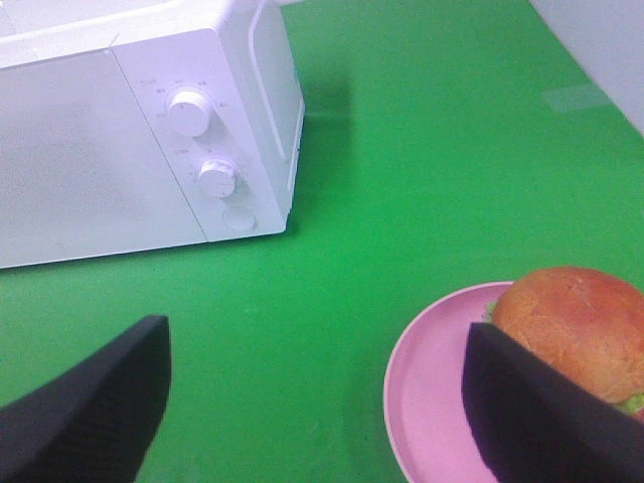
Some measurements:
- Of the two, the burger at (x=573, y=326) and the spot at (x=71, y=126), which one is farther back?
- the spot at (x=71, y=126)
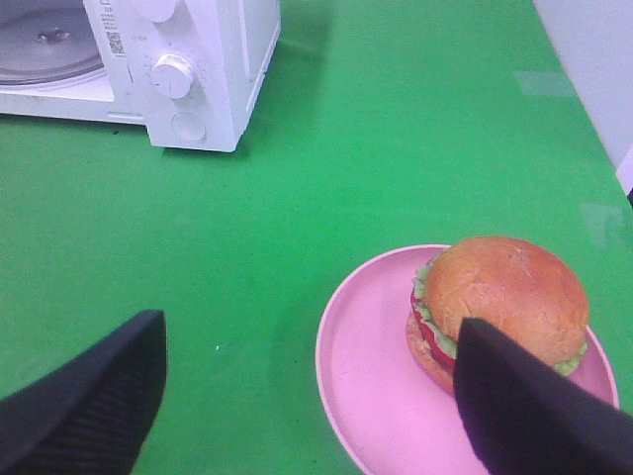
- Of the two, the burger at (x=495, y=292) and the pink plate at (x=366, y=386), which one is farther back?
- the pink plate
